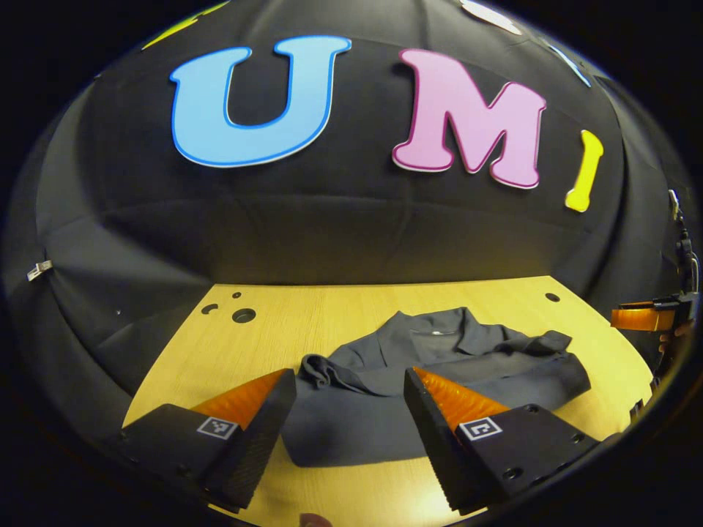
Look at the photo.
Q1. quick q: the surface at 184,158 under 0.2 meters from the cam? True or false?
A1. False

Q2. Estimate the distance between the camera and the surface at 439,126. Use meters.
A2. ~0.333 meters

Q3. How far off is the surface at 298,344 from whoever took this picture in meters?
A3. ~0.399 meters

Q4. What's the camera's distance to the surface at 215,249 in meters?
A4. ~0.469 meters

